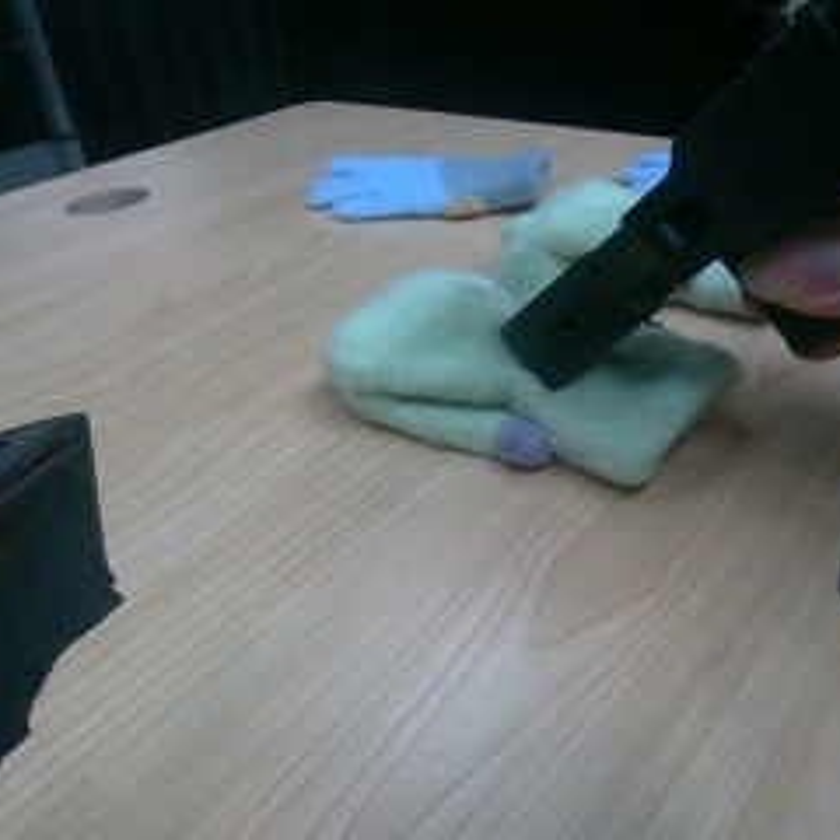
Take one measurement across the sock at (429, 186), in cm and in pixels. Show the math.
True size ≈ 12.7 cm
Edges: (309, 193), (543, 181)
Size in pixels = √((543 − 309)² + (193 − 181)²) = 234 px
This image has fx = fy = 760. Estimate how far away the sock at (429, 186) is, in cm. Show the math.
Distance from the camera = focal length × true size / size in pixels = 760 × 12.7 / 234 = 41.2 cm
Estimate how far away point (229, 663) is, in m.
0.164
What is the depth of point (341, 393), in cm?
23.4
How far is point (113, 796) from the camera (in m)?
0.141
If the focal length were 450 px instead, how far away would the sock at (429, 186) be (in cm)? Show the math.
Distance from the camera = focal length × true size / size in pixels = 450 × 12.7 / 234 = 24.4 cm
